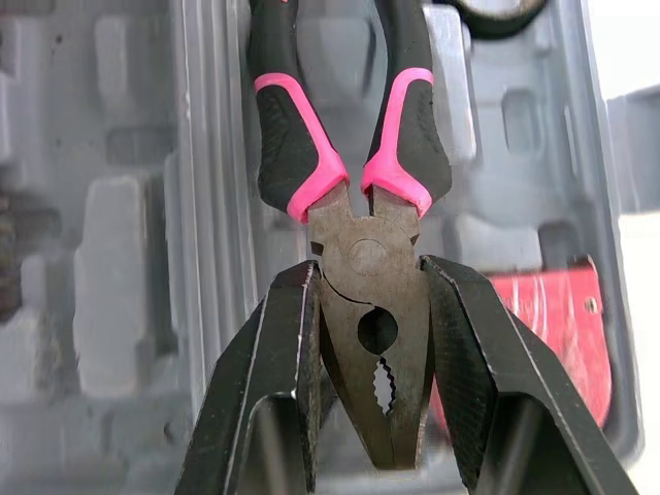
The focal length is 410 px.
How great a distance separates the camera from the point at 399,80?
0.108m

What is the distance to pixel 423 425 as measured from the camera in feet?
0.268

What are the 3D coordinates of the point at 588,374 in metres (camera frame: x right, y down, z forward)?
(0.077, 0.038, 0.118)

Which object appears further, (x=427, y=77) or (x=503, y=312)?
(x=427, y=77)

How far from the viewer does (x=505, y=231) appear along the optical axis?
12.6 cm

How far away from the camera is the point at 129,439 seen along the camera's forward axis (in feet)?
0.379

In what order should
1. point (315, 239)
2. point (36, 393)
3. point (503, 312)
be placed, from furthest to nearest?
point (36, 393) > point (315, 239) > point (503, 312)

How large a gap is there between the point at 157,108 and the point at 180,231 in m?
0.039

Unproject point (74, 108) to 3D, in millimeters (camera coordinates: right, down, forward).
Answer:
(-78, -42, 122)

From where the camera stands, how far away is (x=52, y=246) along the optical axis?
119 mm

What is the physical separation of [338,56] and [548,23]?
7.1 cm

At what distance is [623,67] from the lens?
13.0cm

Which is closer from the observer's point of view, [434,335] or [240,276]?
[434,335]

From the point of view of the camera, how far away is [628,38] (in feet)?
0.436

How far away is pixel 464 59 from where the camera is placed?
0.426 ft

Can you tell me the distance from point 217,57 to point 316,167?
0.054 meters

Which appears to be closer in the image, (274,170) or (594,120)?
(274,170)

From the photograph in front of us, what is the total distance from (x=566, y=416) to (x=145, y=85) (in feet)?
0.436

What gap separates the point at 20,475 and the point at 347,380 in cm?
10.4

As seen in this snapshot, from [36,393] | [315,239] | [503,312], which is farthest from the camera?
[36,393]

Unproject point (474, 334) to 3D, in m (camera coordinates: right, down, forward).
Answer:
(0.023, 0.014, 0.064)

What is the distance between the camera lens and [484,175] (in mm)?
127

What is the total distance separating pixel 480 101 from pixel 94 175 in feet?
0.399
